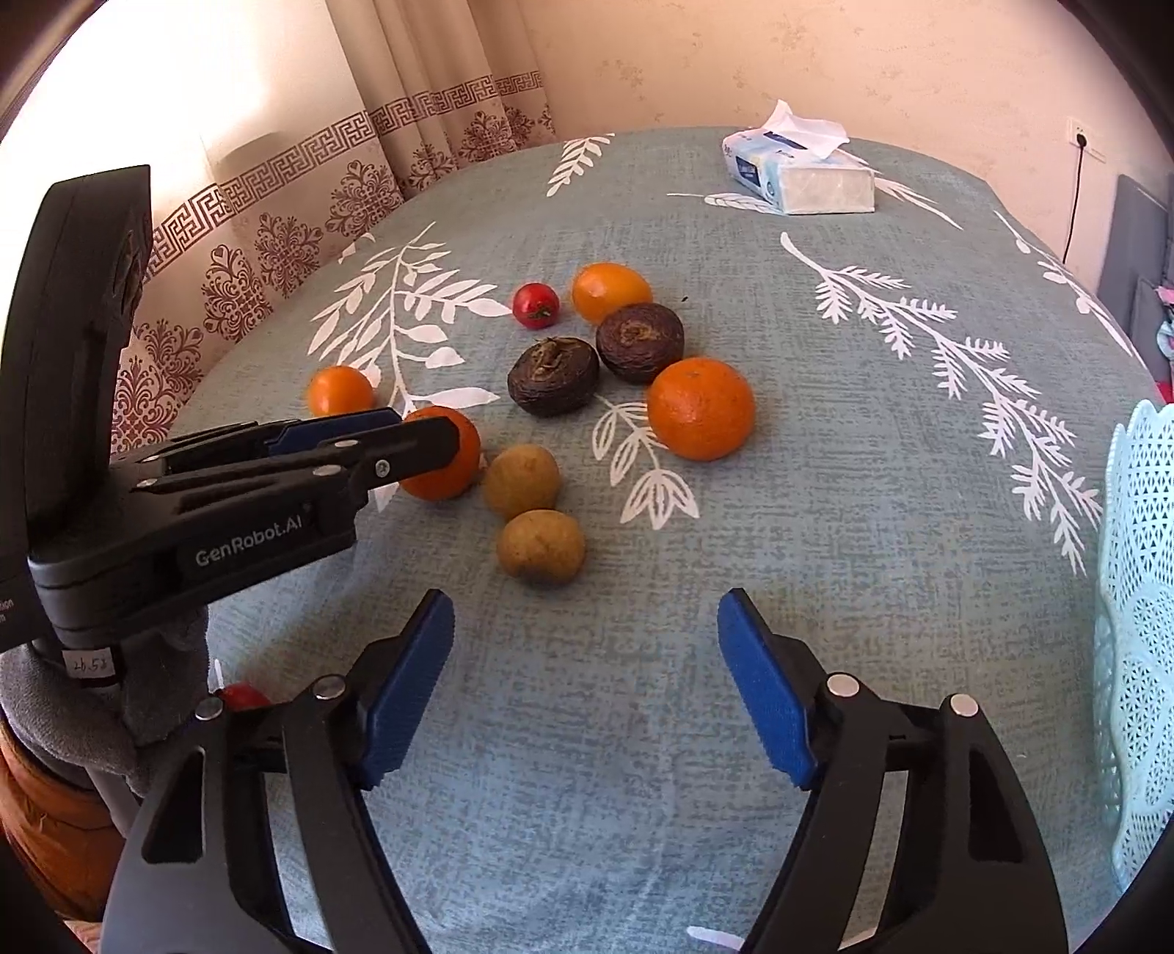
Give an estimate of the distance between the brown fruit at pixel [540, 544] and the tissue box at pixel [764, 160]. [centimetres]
33.9 centimeters.

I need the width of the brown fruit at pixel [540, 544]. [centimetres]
2.8 centimeters.

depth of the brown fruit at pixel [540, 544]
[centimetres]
13.6 centimeters.

